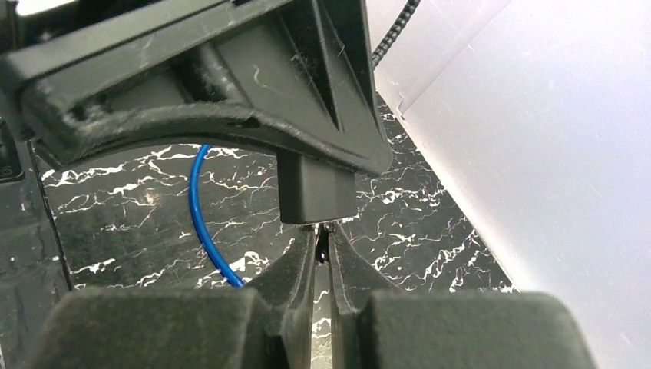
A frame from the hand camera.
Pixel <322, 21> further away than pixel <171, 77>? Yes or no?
yes
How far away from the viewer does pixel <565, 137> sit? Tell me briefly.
23.4 inches from the camera.
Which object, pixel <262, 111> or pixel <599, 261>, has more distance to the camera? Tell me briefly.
pixel <599, 261>
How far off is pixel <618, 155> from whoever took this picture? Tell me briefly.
The depth is 21.4 inches.
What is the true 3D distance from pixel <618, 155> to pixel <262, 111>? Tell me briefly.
It comes to 26.7 inches.
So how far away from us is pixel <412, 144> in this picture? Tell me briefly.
31.8 inches, roughly.
